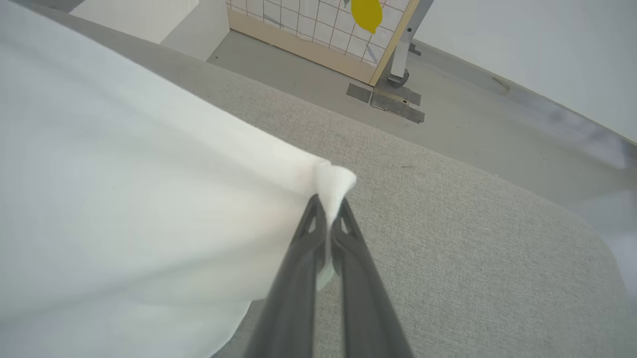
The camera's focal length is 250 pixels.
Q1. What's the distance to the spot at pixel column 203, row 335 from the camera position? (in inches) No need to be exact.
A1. ~6 in

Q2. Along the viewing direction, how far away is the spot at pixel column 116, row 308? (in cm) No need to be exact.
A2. ~14 cm

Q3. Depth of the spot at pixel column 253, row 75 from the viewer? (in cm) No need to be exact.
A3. ~69 cm

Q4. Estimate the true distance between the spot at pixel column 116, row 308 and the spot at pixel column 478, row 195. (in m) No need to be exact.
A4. ~0.31 m

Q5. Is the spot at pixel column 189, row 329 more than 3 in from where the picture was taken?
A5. yes

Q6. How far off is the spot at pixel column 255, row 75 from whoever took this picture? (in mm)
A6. ~687 mm

